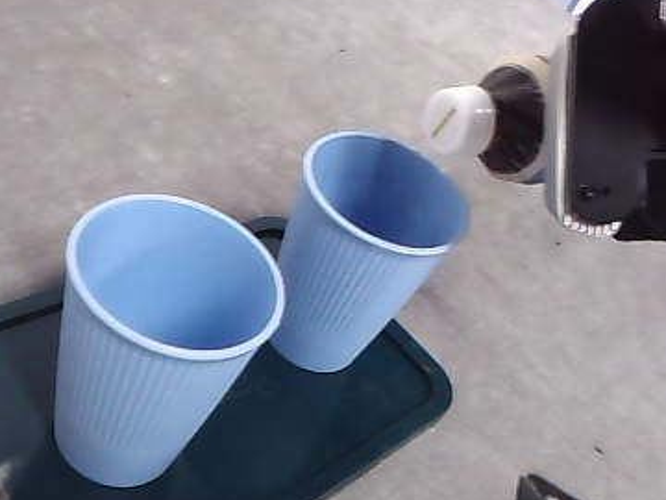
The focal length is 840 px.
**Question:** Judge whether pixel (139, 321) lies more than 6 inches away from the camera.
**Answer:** Yes

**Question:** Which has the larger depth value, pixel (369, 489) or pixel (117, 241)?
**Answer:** Pixel (369, 489)

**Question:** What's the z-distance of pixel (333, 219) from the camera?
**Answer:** Around 14.5 inches

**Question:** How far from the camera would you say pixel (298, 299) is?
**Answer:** Around 16.2 inches

